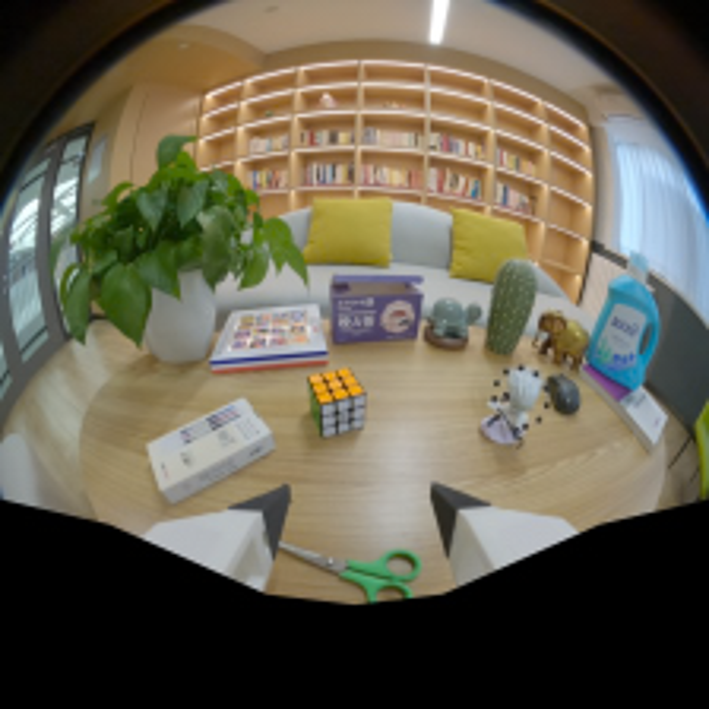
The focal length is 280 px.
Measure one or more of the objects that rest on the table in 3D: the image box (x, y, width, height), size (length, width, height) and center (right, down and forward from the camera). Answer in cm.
white box: [146, 399, 129, 104], [14.2, 7.7, 2.7], [-16.0, 10.8, 25.8] cm
rubik's cube: [307, 367, 60, 70], [5.9, 5.0, 5.5], [-2.2, 6.0, 31.5] cm

